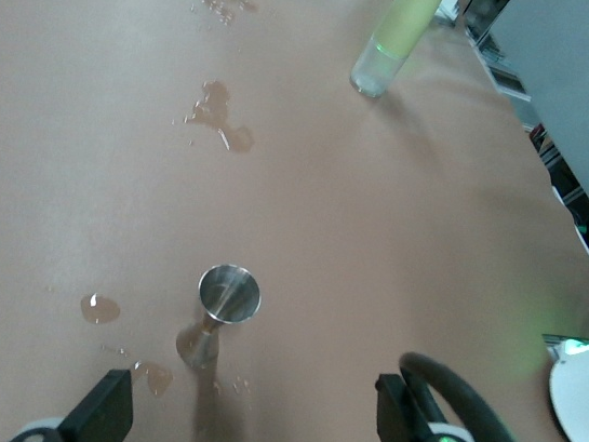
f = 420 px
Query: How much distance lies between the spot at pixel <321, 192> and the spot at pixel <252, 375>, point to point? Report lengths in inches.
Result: That's roughly 10.8 inches.
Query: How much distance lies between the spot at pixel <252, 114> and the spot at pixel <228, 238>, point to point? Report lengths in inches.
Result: That's roughly 8.9 inches.
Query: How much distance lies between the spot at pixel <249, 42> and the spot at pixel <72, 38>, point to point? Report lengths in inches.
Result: That's roughly 11.1 inches.
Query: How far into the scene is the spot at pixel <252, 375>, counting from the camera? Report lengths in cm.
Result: 39.8 centimeters or so.
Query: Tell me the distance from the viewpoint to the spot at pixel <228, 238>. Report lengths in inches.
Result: Approximately 18.9 inches.
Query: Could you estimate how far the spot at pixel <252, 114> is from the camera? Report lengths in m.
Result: Maybe 0.621 meters.
